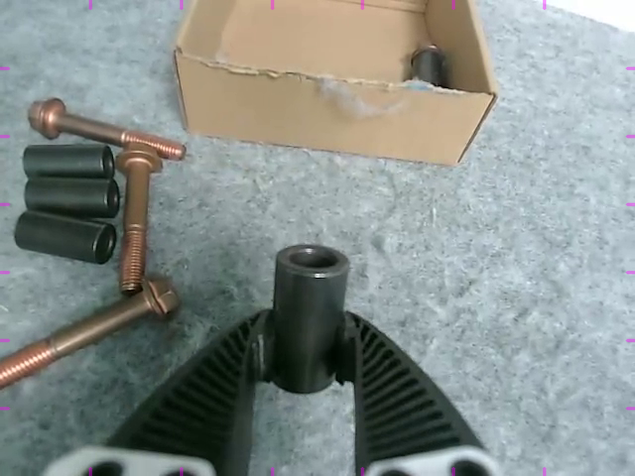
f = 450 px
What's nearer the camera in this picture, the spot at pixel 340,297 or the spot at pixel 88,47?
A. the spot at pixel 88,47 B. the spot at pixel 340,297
B.
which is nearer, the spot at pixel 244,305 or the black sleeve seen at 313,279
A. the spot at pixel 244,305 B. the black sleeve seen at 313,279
B.
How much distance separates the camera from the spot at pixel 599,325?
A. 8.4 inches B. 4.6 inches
A.
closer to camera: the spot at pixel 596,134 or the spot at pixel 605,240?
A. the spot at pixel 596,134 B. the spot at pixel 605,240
B.
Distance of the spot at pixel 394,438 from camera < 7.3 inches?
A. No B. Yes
B.
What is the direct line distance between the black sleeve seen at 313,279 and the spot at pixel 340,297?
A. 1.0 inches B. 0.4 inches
B.
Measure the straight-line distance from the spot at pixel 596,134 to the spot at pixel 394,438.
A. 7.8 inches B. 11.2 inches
B.
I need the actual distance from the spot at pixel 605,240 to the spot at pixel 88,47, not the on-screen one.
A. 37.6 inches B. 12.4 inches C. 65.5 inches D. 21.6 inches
B.
